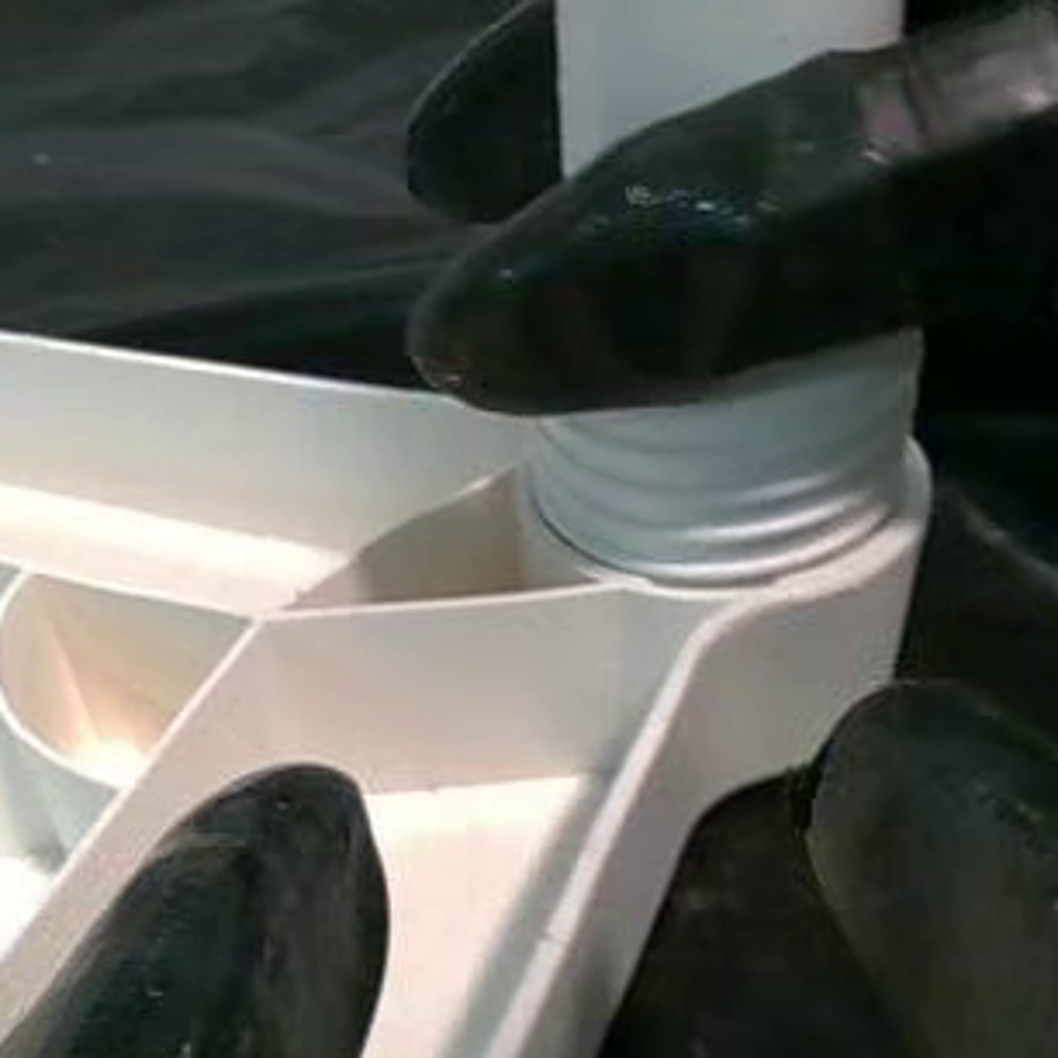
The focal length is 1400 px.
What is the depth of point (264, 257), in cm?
28.9
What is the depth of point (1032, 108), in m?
0.125
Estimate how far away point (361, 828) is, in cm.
9.9
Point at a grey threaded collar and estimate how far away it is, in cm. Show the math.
Position in the image: (720, 496)
Edges: (544, 526), (911, 437)
Size in the image = √((911 − 544)² + (526 − 437)²) = 378 px
Real size ≈ 4.6 cm
Depth = focal length × real size / size in the image = 1400 × 4.6 / 378 = 17.0 cm
